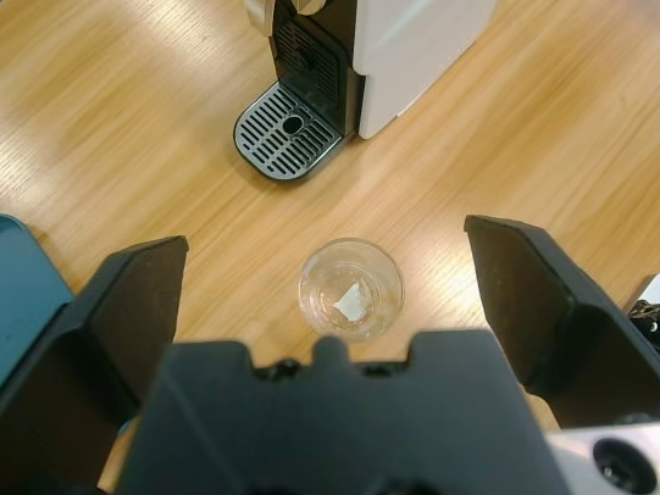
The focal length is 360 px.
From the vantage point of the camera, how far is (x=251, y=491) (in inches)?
1.55

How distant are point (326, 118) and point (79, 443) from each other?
0.30 meters

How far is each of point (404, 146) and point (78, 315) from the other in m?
0.33

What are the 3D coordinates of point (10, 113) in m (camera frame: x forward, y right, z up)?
(0.365, -0.324, 0.136)

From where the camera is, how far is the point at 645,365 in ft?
0.20

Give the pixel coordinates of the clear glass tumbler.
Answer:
(350,289)

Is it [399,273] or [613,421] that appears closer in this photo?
[613,421]

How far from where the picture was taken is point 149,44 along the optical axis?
384 mm

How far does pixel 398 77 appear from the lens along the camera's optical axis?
29.4cm

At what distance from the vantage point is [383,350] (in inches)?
12.27

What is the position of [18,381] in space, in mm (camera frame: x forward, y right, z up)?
(60, -53, -23)

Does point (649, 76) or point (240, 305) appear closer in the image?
point (240, 305)

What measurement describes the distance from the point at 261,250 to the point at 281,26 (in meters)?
0.18

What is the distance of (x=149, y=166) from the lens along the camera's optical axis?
1.154 feet

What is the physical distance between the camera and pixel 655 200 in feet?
1.12

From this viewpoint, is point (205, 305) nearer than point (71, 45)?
Yes

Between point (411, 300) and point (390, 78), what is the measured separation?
0.600 feet

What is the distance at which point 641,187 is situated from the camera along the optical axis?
1.131ft
